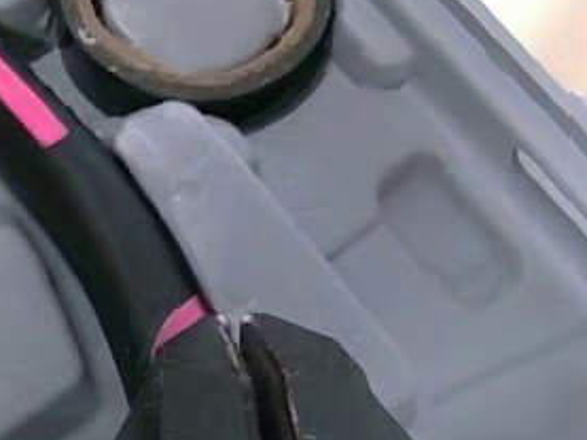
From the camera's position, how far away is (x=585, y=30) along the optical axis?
0.138 m

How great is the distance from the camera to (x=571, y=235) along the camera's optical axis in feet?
0.405

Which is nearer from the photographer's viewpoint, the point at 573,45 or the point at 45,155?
the point at 45,155

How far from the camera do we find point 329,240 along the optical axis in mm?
124

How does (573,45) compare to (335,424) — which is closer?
(335,424)

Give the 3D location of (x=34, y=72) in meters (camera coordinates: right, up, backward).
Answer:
(-0.039, 0.022, -0.123)

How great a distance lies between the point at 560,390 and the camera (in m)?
0.116

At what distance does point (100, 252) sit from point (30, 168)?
0.053 ft

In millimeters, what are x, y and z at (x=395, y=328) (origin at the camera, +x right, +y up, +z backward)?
(14, -16, -121)

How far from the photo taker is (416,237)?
12.5 cm

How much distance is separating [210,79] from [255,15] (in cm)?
1.6

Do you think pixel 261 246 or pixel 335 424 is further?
pixel 261 246

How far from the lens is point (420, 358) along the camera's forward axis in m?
0.119

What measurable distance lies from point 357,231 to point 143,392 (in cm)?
5.0

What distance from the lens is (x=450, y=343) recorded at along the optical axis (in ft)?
0.394

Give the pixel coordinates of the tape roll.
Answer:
(196, 83)

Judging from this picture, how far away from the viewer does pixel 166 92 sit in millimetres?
116

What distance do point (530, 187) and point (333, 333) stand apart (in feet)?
0.125
